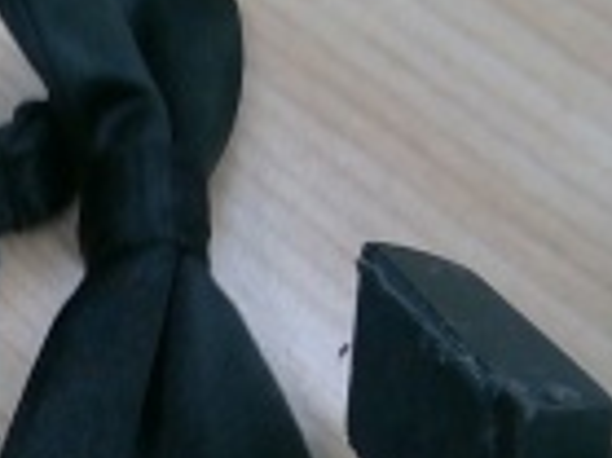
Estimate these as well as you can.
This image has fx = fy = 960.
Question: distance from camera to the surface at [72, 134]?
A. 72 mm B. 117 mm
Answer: B

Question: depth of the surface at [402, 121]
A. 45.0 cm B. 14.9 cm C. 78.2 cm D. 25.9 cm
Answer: B

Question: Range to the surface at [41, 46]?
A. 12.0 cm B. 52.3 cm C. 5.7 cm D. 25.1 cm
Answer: A

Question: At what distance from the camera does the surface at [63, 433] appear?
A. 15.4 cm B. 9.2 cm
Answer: B

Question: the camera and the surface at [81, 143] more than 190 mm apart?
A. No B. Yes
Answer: A

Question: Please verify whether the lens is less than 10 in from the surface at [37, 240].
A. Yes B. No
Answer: A

